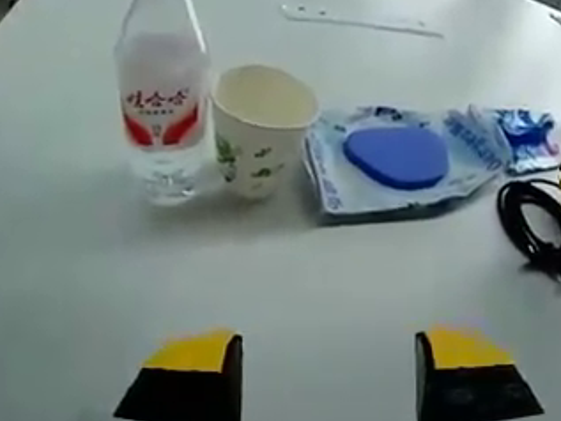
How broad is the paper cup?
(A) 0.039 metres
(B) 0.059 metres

B

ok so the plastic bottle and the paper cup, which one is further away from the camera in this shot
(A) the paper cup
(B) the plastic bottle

A

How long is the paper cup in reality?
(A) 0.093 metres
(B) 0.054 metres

A

